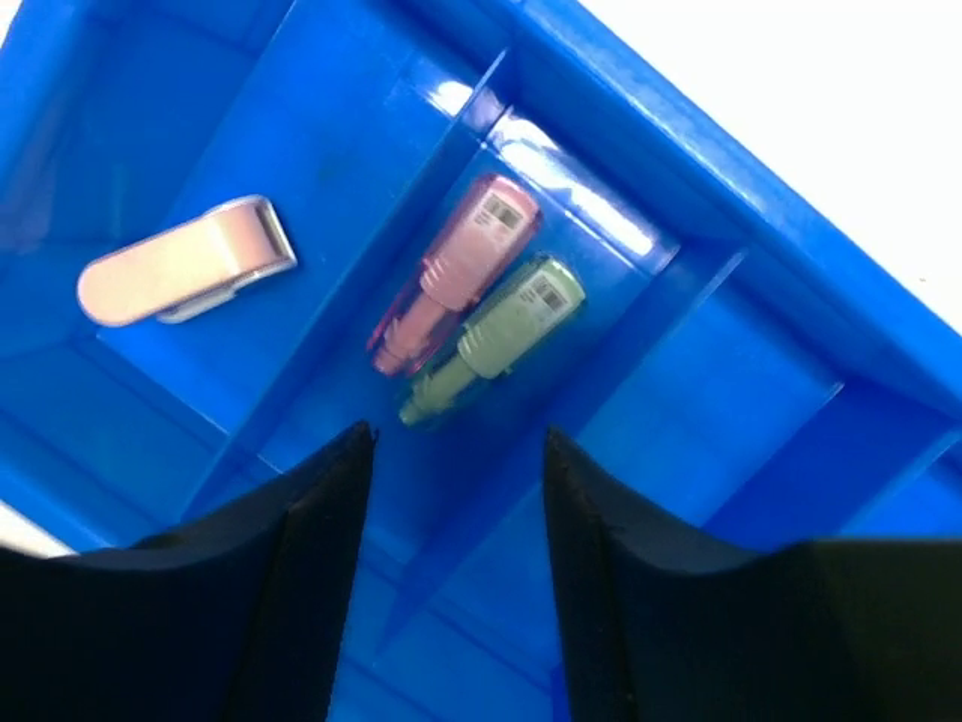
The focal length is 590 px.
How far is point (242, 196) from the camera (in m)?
0.218
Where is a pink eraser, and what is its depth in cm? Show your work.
Position in the image: (188, 265)
Endpoints: (86, 315), (282, 227)
Size in the image = √((282 - 86)² + (315 - 227)²) = 215 px
Actual size ≈ 6.8 cm
Depth = focal length · actual size / size in the image = 590 · 6.8 / 215 = 18.7 cm
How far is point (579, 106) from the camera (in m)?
0.155
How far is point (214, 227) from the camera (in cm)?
18.5
